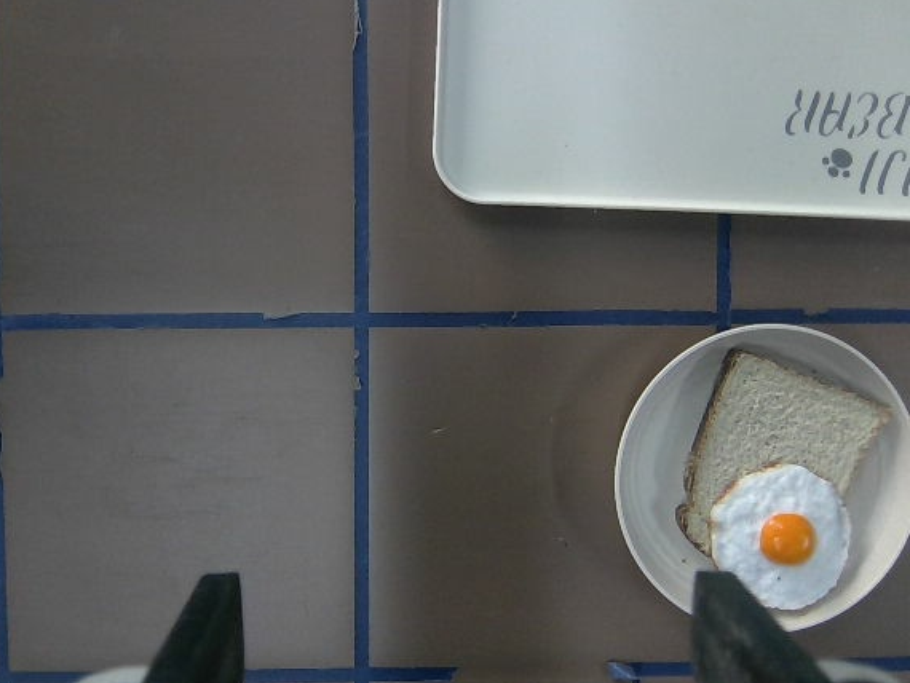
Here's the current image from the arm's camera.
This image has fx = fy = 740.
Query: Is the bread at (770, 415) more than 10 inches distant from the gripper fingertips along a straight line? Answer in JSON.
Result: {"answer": true}
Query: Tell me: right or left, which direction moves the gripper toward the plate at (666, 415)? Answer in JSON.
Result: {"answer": "right"}
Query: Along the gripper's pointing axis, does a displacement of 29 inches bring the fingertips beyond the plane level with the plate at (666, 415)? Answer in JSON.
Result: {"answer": true}
